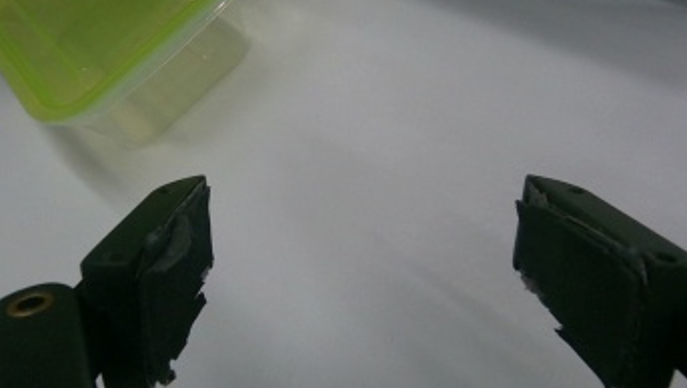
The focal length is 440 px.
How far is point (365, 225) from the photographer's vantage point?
0.572 ft

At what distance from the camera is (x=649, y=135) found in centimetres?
16.5

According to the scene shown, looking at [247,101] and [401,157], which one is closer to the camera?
[401,157]

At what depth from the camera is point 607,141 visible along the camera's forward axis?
16.8 centimetres

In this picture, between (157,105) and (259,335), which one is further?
(157,105)

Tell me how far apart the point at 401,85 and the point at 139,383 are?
6.38 inches

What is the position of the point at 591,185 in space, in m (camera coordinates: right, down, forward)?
(0.091, -0.003, 0.163)

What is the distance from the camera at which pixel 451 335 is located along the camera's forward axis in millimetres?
153

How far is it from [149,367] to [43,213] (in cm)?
18.8

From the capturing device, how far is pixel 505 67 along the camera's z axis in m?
0.189

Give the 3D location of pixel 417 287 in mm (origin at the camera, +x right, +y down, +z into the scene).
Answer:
(27, 34, 161)

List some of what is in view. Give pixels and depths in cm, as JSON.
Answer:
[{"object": "container", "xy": [103, 29], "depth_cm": 19.9}]

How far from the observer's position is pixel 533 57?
0.617 feet

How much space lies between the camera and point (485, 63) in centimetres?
19.2

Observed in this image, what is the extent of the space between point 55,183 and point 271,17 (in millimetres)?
143

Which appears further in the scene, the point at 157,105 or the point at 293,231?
the point at 157,105

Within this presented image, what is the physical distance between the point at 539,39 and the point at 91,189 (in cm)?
22.3

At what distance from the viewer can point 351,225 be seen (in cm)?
17.6
